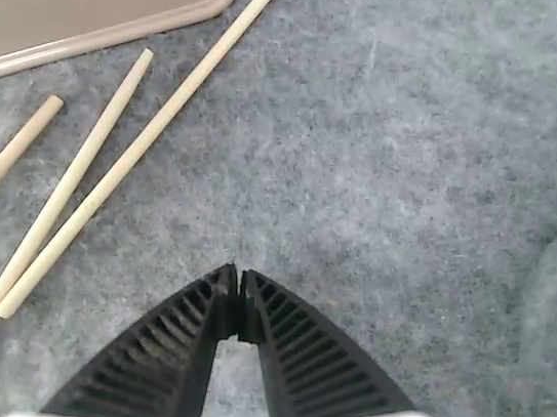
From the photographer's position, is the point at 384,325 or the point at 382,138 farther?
the point at 382,138

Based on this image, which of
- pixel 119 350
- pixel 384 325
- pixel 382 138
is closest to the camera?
pixel 119 350

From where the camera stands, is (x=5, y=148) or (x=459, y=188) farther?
(x=5, y=148)

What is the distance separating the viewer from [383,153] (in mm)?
164

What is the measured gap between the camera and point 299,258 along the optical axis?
0.15 meters

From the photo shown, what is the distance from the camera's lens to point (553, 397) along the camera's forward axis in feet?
0.43

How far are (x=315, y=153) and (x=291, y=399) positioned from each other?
0.10 m

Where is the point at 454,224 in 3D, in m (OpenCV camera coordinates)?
(0.058, 0.005, 0.153)

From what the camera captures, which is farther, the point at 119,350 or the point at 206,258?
the point at 206,258

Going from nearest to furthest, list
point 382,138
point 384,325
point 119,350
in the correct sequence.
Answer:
1. point 119,350
2. point 384,325
3. point 382,138

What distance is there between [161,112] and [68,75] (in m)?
0.05

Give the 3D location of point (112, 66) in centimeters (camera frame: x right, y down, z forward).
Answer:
(-6.9, -5.9, 19.0)

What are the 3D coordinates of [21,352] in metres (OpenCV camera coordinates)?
(-0.087, 0.049, 0.156)

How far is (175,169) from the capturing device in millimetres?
171

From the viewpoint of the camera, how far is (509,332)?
0.14 metres

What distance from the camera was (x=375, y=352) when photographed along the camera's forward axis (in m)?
0.14

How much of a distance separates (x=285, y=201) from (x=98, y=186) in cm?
6.9

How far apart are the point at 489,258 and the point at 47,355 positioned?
148 millimetres

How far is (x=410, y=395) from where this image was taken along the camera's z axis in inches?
5.42

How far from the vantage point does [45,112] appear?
184mm

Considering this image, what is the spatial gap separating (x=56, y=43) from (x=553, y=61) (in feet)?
0.63

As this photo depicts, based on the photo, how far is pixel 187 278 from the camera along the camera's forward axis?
0.16 metres
